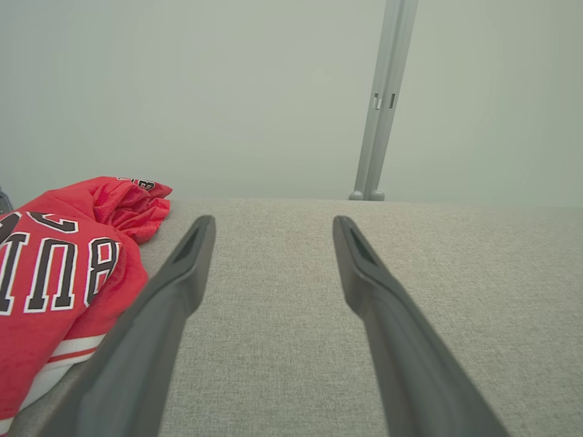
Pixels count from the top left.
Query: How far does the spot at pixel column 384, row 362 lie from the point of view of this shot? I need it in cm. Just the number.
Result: 7.1
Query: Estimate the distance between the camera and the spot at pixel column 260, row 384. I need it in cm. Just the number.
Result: 20.7
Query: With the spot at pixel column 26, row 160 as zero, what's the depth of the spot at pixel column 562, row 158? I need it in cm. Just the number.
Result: 18.7
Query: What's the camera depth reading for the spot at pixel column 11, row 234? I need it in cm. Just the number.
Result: 18.4
